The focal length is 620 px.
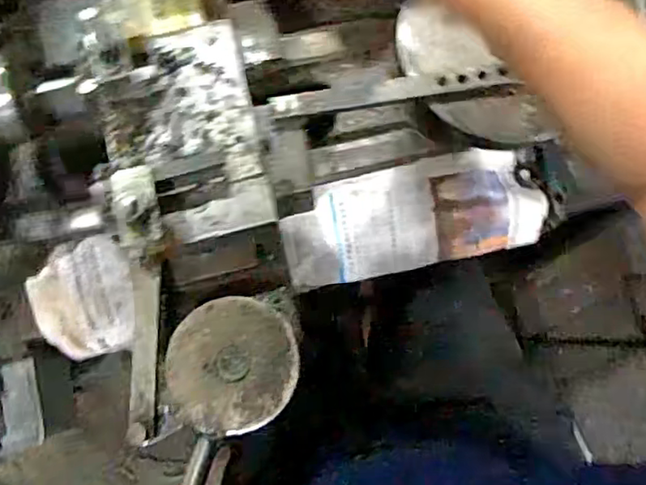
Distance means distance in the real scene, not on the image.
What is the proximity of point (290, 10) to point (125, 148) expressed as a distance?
0.690 ft

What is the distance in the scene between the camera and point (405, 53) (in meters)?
0.560

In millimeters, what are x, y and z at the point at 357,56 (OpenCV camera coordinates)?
(34, -182, 602)

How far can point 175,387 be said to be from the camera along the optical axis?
467mm

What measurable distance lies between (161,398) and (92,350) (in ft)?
0.862

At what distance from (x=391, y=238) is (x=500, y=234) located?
0.398ft

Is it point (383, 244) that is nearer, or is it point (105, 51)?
point (105, 51)

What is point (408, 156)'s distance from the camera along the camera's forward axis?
567 millimetres

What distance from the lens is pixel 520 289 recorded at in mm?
1160

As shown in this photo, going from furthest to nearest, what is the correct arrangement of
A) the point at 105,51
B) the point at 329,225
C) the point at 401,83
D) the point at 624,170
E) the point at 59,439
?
1. the point at 59,439
2. the point at 329,225
3. the point at 401,83
4. the point at 105,51
5. the point at 624,170

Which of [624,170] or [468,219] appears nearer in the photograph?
[624,170]

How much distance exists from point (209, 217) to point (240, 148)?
0.199 ft

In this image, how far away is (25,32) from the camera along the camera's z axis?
2.320ft

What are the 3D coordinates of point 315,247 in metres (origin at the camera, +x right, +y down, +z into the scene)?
(-0.007, 0.006, 0.652)

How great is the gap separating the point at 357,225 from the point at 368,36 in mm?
190

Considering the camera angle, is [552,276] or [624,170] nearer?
[624,170]

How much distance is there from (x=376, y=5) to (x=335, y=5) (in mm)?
40

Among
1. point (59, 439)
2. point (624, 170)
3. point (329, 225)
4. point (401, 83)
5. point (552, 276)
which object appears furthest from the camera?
point (552, 276)

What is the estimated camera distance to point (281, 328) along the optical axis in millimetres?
476

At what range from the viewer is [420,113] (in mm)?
563

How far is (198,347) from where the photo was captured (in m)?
0.474

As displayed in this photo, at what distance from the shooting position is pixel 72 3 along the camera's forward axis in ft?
2.368

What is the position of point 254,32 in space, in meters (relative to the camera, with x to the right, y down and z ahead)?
(-0.063, -0.195, 0.575)
